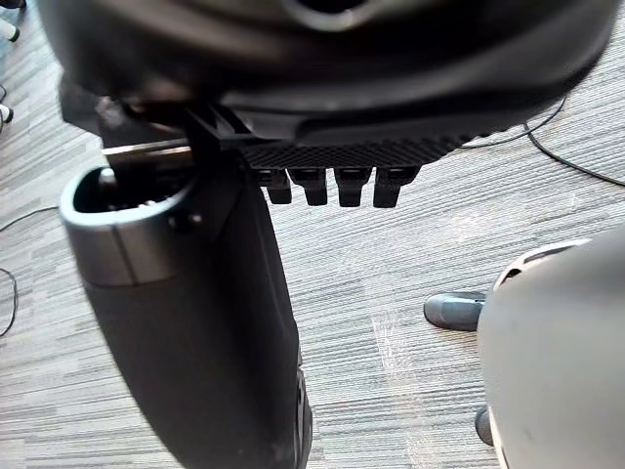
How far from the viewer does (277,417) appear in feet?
0.206

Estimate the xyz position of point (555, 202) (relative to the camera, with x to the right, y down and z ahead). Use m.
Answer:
(0.401, -0.061, 0.499)

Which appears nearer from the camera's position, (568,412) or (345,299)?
(568,412)

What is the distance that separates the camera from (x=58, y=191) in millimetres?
918

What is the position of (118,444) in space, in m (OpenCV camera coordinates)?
(-0.513, 0.523, 0.732)

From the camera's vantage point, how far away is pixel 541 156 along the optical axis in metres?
0.517

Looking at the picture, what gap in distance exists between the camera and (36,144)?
986 millimetres

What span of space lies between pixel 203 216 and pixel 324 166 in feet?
0.129

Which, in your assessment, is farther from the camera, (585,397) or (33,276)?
(33,276)

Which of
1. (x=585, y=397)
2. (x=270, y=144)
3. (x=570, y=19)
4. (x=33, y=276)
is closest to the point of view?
(x=570, y=19)

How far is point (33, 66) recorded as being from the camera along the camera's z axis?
106.2 centimetres

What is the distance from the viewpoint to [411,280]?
55.7 centimetres

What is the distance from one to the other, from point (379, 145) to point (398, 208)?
54.4cm

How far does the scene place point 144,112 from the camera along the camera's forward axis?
43 mm

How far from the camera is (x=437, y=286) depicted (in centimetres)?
54.2

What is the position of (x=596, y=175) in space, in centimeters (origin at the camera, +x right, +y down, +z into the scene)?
(46.3, -10.5, 48.7)

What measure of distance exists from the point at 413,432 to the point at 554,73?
62.2 cm

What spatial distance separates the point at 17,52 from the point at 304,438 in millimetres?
1798

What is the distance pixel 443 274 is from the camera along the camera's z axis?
0.540m

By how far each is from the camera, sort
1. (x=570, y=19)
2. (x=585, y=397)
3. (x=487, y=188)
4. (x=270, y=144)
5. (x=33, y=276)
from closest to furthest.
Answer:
(x=570, y=19) < (x=270, y=144) < (x=585, y=397) < (x=487, y=188) < (x=33, y=276)

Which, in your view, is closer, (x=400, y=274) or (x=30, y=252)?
(x=400, y=274)

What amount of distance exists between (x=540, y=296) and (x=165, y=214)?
5.80 inches

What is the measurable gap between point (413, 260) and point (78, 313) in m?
0.926
